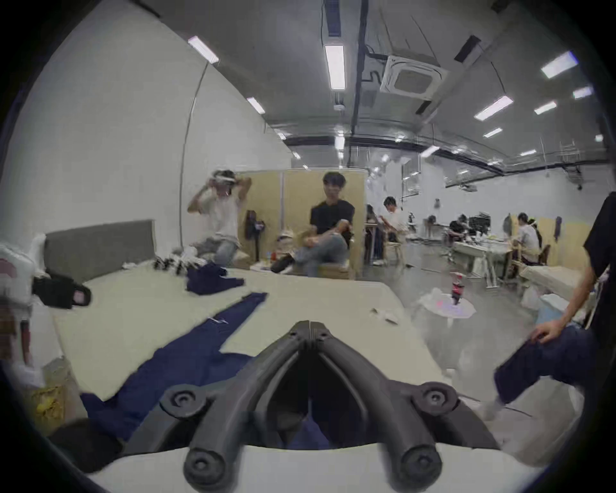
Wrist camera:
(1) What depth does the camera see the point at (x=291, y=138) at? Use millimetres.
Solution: It's roughly 6445 mm from the lens.
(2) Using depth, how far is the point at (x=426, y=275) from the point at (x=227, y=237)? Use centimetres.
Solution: That's roughly 298.2 cm.
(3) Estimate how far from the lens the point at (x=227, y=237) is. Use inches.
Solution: 62.5 in from the camera.
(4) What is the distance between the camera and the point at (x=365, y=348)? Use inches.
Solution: Depth: 19.8 in.
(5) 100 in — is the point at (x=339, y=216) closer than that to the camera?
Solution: Yes.
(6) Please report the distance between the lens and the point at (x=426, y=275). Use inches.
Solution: The camera is 103.3 in from the point at (x=426, y=275).
